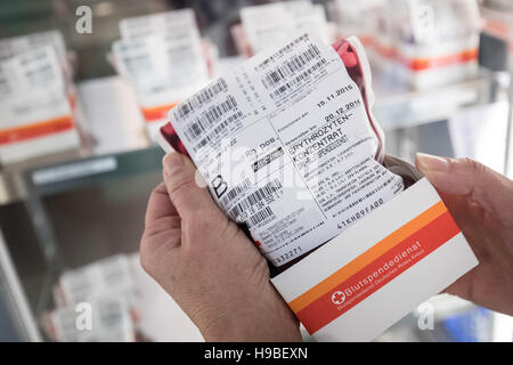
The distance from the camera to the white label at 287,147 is 45.1 cm.
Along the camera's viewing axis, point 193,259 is 48.3 cm out.
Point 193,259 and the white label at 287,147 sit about 9.7 cm from each other.
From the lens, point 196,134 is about 45.7 cm away.
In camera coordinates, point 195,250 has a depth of 48.2 cm.
